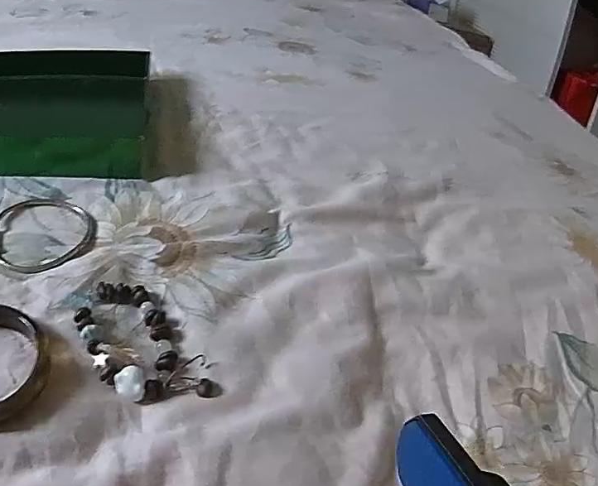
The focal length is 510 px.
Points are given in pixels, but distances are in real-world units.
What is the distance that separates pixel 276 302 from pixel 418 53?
0.70m

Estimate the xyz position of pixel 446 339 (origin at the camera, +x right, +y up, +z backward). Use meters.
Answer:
(0.090, -0.056, -0.294)

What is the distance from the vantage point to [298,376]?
25.1cm

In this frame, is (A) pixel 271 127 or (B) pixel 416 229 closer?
(B) pixel 416 229

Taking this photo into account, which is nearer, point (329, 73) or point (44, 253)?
point (44, 253)

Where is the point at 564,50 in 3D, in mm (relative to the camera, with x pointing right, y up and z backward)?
(939, 643, -1491)

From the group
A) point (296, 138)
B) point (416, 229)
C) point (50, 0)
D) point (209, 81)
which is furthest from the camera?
point (50, 0)

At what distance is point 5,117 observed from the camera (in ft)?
1.33

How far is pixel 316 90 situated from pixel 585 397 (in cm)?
42.6

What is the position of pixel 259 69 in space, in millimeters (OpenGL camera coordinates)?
(-42, 212, -599)

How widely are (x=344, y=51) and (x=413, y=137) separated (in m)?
0.29

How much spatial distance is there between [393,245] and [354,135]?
0.17 m

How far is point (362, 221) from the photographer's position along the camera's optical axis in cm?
37.0

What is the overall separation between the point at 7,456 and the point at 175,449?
7.4 centimetres

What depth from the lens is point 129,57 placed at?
0.51 meters

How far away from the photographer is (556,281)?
1.193 ft

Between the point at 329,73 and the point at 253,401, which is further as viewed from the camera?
the point at 329,73

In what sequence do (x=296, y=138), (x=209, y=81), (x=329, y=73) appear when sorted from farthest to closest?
(x=329, y=73) → (x=209, y=81) → (x=296, y=138)

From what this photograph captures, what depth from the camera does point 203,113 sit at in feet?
1.53

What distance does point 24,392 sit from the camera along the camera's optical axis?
19.9 centimetres

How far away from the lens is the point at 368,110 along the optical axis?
1.800 feet

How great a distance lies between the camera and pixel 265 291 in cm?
29.3

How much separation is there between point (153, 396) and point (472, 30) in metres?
2.07
